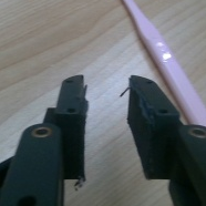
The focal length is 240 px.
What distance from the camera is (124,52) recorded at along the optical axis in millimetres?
159

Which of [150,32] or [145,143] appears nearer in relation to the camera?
[145,143]

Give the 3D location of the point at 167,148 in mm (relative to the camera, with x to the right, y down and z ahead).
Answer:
(22, 15, 83)

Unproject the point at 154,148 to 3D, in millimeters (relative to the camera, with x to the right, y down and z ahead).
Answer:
(17, 15, 82)

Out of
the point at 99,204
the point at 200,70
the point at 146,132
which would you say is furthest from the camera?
the point at 200,70

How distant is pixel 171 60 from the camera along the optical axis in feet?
0.521

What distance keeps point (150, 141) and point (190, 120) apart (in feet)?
0.237

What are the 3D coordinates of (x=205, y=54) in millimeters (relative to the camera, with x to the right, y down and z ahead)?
(70, -33, 167)

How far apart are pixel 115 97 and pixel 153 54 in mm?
42

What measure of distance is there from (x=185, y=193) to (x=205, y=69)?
109mm

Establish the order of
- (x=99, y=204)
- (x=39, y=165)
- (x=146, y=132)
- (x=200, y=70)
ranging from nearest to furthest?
(x=39, y=165) → (x=146, y=132) → (x=99, y=204) → (x=200, y=70)

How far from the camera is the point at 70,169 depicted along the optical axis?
0.271 ft

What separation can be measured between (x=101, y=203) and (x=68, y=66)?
81mm

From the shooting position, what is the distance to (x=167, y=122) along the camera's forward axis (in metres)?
0.080

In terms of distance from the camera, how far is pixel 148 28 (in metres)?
0.167

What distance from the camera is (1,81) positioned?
138mm

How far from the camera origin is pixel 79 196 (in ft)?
0.390

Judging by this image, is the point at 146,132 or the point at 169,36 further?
the point at 169,36

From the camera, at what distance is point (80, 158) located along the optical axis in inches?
3.27

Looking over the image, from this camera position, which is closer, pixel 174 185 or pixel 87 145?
pixel 174 185

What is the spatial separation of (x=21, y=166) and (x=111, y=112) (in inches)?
3.31

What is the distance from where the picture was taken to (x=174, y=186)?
3.13 inches
